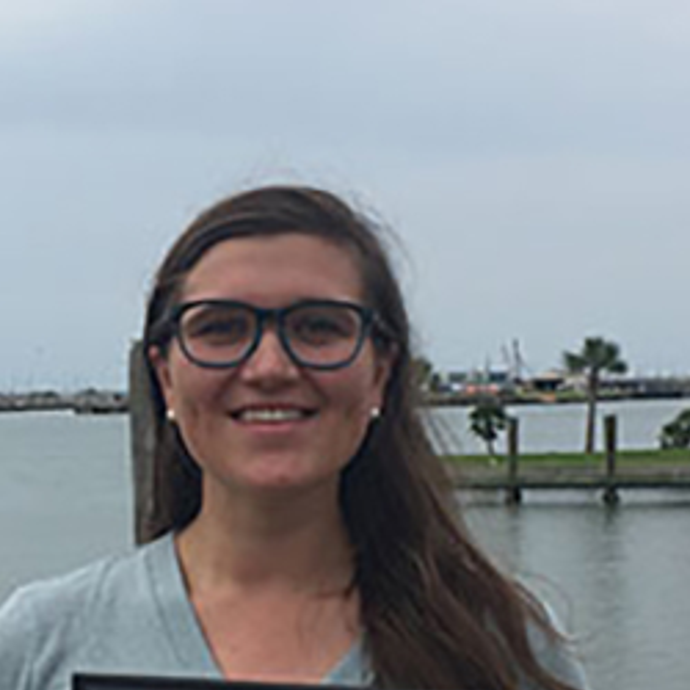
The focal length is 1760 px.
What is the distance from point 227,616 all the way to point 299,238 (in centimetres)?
42

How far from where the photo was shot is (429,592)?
6.28 ft

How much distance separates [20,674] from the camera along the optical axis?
5.93 feet

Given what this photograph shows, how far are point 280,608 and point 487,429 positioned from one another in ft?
185

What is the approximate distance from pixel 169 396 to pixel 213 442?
0.38 feet

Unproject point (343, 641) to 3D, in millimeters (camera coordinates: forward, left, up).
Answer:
(1895, 1, -323)

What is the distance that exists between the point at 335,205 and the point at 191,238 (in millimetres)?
166

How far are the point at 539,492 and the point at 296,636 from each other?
49.8 meters

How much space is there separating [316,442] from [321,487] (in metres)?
0.06

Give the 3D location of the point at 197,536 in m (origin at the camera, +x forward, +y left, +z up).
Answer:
(1.95, 0.17, -0.21)

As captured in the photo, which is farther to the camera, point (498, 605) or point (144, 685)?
point (498, 605)

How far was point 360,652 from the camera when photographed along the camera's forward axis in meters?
1.87

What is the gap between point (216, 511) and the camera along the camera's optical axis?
6.33 ft

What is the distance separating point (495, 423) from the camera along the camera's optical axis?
57.8 metres

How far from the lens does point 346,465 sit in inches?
78.2

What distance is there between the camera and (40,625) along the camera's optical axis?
1828 mm

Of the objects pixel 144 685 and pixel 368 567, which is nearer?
pixel 144 685

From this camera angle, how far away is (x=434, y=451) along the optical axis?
2094mm

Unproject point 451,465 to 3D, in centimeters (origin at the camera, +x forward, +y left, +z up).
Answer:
(215, -13, -15)

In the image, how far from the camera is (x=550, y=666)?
200 centimetres
